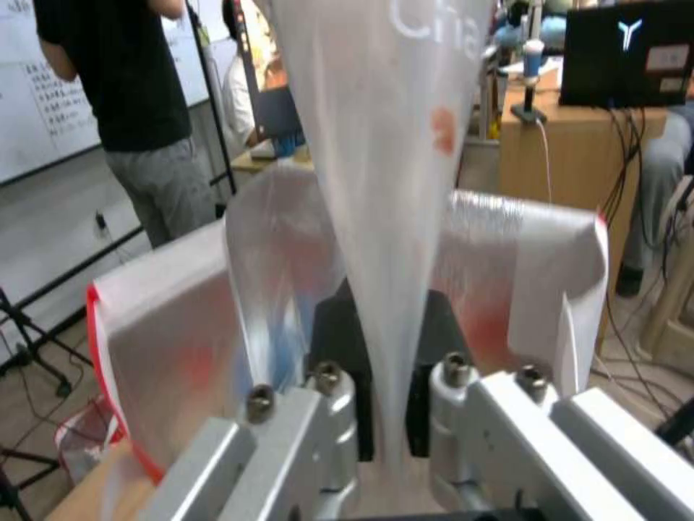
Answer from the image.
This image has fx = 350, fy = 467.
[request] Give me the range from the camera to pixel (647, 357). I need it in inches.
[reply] ~57.7in.
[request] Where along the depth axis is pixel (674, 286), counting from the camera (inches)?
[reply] ~53.7in.
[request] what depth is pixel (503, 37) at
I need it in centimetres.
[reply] ~210.7cm.
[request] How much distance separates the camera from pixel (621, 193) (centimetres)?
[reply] ~120.7cm.
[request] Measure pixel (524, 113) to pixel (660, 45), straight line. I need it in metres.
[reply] ~0.380m.
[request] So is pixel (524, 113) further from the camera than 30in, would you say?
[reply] Yes.
